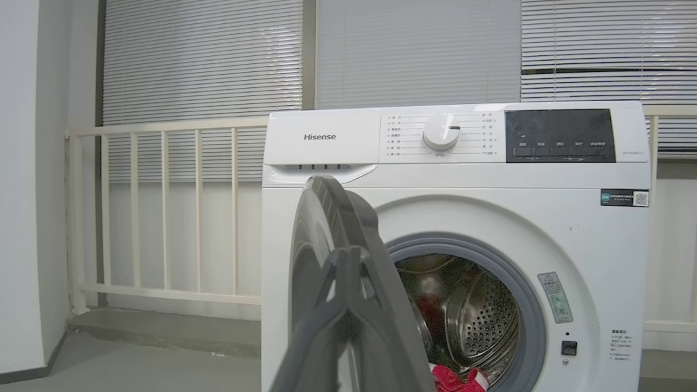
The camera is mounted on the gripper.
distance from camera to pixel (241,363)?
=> ~47.1 inches
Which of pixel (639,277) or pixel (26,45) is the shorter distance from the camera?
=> pixel (639,277)
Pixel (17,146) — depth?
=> ~40.6 inches
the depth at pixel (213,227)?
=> ~50.3 inches
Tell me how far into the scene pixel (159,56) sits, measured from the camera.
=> ~53.2 inches
